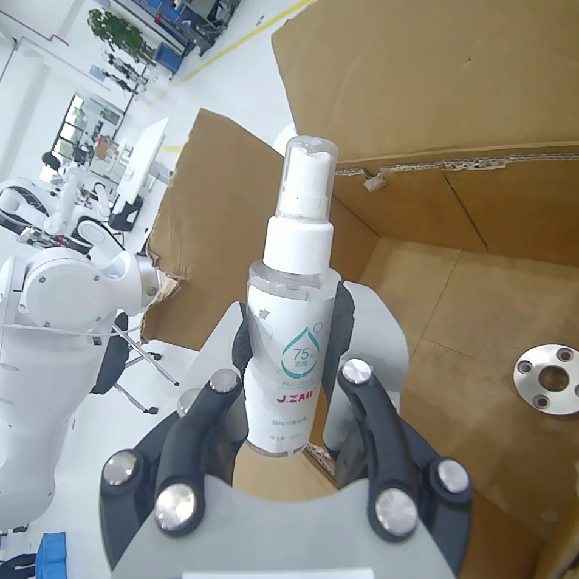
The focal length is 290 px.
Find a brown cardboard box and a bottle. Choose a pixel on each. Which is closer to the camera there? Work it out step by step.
Brown cardboard box: at (521, 143), depth ~ 15.4 cm
Bottle: at (292, 286), depth ~ 11.2 cm
Depths: 11.2 < 15.4
Closer to the camera: bottle
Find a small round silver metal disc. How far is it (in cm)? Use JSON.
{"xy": [554, 377], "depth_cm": 23.1}
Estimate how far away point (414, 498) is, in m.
0.06
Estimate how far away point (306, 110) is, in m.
0.25
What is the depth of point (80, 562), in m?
2.44
